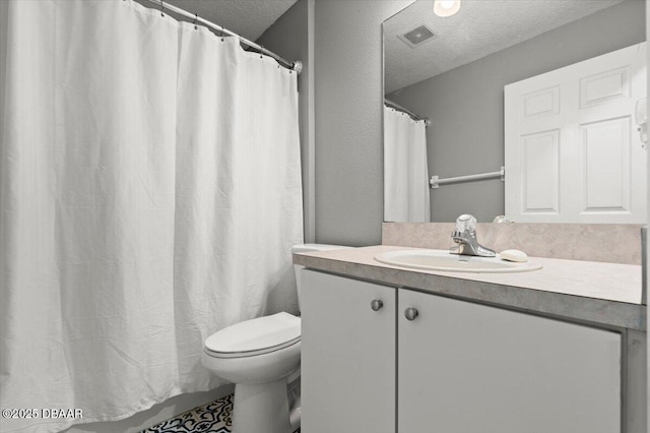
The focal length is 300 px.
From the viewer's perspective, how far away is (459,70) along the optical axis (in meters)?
1.25

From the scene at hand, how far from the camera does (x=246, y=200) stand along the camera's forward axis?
65.2 inches

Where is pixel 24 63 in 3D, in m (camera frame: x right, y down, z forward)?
(-1.09, -0.55, 1.10)

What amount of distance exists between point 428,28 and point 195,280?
5.20ft

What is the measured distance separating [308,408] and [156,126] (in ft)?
4.30

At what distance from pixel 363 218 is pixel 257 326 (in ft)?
2.49

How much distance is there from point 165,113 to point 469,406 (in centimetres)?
155

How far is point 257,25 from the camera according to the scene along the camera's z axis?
2.15 meters

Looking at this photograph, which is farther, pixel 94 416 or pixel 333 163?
pixel 333 163

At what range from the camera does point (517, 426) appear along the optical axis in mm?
577

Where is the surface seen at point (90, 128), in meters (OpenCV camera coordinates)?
(-0.95, -0.36, 1.23)

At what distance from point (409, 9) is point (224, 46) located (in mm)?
938

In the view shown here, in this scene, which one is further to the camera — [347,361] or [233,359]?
[233,359]

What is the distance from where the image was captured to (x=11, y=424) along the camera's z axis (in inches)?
42.9

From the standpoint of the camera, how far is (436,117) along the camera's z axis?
132 centimetres

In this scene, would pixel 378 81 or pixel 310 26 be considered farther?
pixel 310 26

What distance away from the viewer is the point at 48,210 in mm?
1156

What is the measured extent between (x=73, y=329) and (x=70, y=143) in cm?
74

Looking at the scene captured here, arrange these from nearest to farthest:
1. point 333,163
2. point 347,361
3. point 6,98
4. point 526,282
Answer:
point 526,282, point 347,361, point 6,98, point 333,163

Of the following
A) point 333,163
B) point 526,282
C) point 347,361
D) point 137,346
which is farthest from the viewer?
point 333,163

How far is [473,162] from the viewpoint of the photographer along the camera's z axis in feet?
3.96

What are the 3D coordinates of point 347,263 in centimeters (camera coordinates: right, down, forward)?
(7, 14, 89)

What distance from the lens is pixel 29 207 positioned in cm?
111
